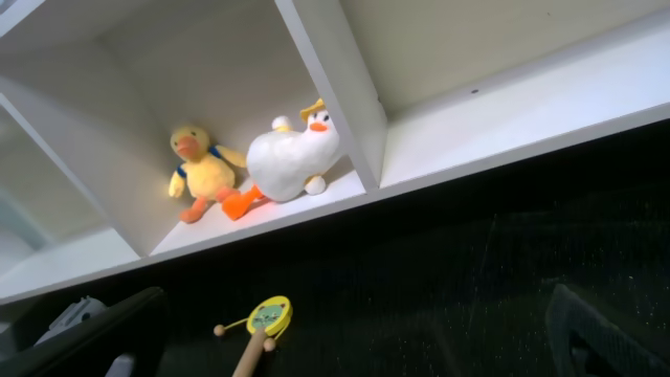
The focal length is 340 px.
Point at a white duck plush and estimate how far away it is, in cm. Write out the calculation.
Location: (291, 156)
Endpoints: (263, 134), (292, 198)
Apparent size = √((292 − 263)² + (198 − 134)²) = 70 px
Actual size ≈ 7.5 cm
Depth = focal length × actual size / apparent size = 340 × 7.5 / 70 = 36.4 cm
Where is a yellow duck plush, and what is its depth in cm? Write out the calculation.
Location: (203, 173)
Endpoints: (173, 173), (233, 175)
Apparent size = √((233 − 173)² + (175 − 173)²) = 60 px
Actual size ≈ 8.6 cm
Depth = focal length × actual size / apparent size = 340 × 8.6 / 60 = 48.7 cm
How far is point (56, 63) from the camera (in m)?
0.397
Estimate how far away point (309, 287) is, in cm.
38.1
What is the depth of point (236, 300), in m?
0.423
